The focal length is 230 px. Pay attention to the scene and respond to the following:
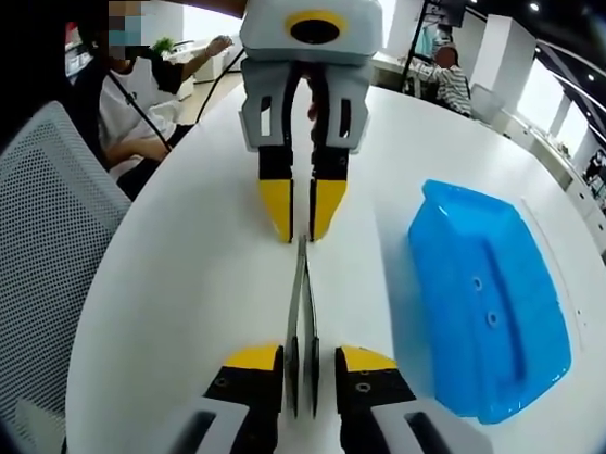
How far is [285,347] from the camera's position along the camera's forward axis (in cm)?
12.0

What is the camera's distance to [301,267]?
15.7 centimetres

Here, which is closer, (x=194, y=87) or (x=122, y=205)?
(x=122, y=205)

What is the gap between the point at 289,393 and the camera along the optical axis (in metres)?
0.101

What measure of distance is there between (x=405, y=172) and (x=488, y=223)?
117 millimetres

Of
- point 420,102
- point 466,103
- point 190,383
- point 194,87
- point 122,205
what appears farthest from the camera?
point 194,87

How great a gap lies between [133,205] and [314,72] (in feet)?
0.667

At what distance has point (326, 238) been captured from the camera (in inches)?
6.94

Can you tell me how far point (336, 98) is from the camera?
12.9cm

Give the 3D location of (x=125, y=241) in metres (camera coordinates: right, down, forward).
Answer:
(-0.156, 0.009, 0.157)

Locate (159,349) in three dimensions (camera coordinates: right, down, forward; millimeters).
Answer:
(-91, 74, 108)

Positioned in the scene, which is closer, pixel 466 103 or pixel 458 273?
pixel 458 273

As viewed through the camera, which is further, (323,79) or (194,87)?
(194,87)

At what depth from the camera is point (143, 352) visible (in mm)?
104

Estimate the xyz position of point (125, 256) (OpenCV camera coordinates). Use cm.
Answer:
(-14.8, 2.1, 14.8)

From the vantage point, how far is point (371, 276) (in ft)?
0.514

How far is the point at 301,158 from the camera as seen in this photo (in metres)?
0.250

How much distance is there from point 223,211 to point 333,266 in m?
0.103

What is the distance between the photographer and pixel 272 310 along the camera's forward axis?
0.444ft

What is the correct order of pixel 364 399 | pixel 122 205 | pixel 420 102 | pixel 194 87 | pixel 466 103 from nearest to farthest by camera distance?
pixel 364 399 < pixel 122 205 < pixel 420 102 < pixel 466 103 < pixel 194 87

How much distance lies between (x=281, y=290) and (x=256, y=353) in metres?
0.057

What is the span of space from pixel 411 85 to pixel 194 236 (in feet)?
7.779

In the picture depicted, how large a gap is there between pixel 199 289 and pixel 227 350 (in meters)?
0.046
